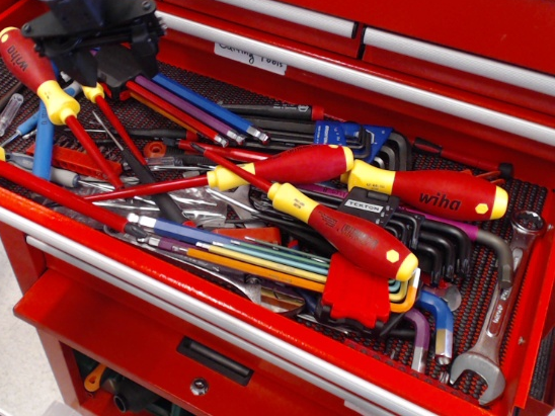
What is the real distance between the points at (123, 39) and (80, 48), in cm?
3.5
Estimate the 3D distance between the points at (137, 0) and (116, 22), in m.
0.022
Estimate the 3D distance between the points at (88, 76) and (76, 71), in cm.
1.8
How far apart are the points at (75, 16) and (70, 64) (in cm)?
5.3
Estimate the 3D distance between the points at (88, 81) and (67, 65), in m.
0.028
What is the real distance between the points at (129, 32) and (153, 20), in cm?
2.2
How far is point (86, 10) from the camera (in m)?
0.417
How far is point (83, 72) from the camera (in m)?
0.484
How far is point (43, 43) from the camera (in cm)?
46.3
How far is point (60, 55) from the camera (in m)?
0.456
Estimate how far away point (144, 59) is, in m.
0.463
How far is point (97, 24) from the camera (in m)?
0.431
